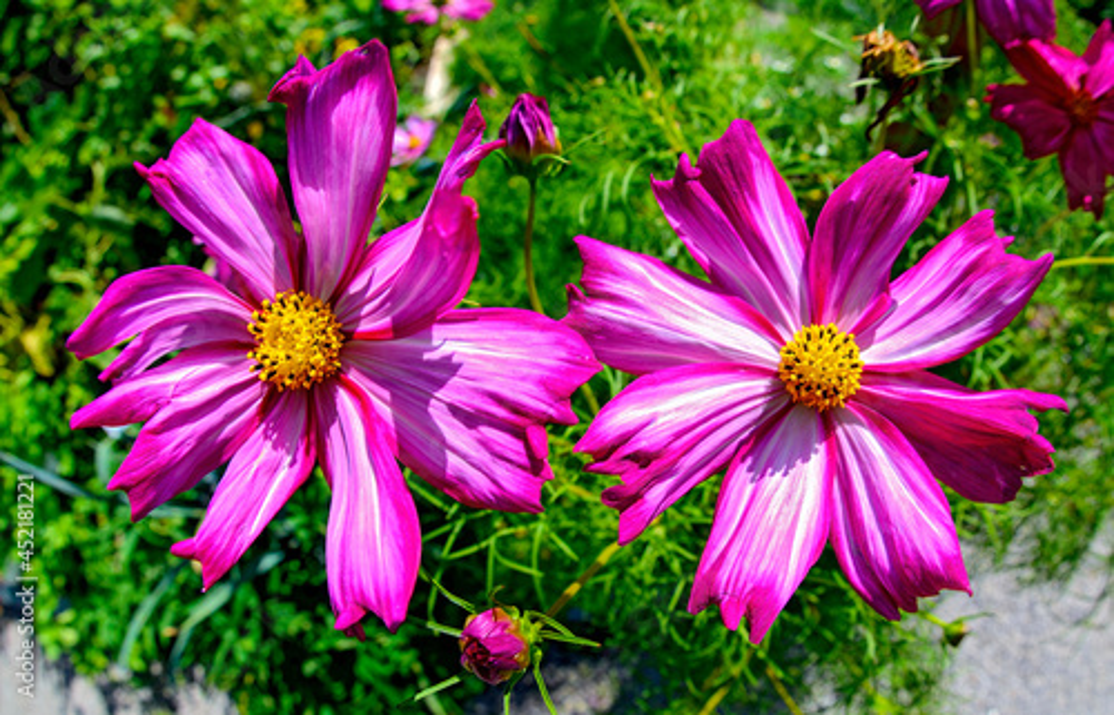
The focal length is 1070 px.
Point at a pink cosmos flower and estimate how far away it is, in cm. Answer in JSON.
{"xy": [328, 346], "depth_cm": 16.3}
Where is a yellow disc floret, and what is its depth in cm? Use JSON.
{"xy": [295, 341], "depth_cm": 15.9}
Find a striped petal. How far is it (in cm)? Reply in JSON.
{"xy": [337, 157], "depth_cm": 15.7}
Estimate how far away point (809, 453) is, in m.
0.16
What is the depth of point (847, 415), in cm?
16.3
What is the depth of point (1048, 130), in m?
0.18
